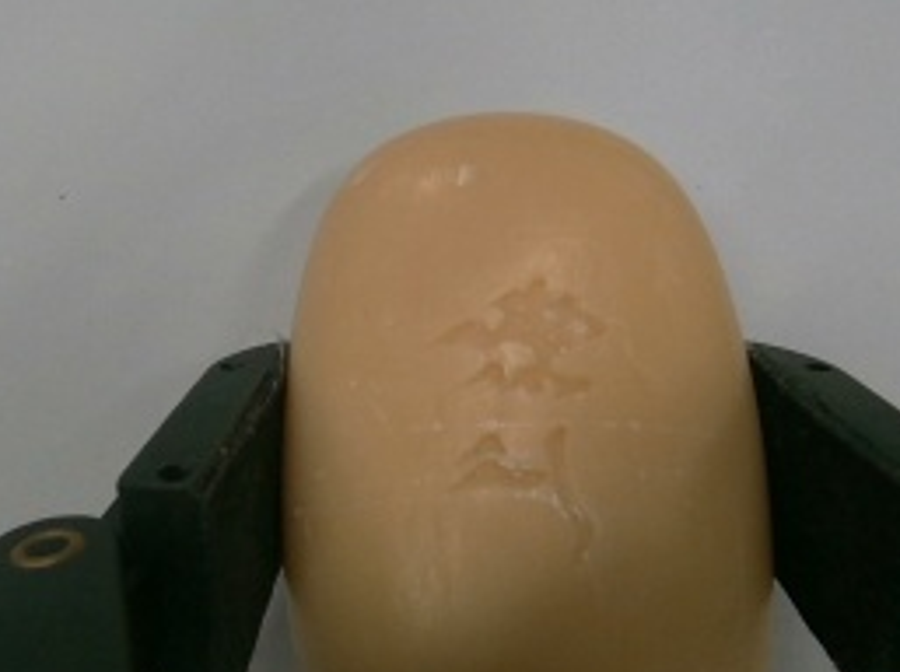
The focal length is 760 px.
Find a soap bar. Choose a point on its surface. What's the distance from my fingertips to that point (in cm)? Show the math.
Where the fingertips would meet: pixel (499, 404), depth ≈ 11.4 cm
Soap bar: pixel (530, 505), depth ≈ 7.2 cm
Ahead = object depth − fingertip depth = 7.2 − 11.4 = -4.2 cm
Right of the fingertips ≈ -0.1 cm
Down from the fingertips ≈ 0.7 cm
Straight-line distance = √(ahead² + right² + down²) = √((-4.2)² + (-0.1)² + 0.7²) = 4.3 cm
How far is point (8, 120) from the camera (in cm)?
12.9
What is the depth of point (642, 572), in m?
0.07
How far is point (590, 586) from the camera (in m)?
0.07
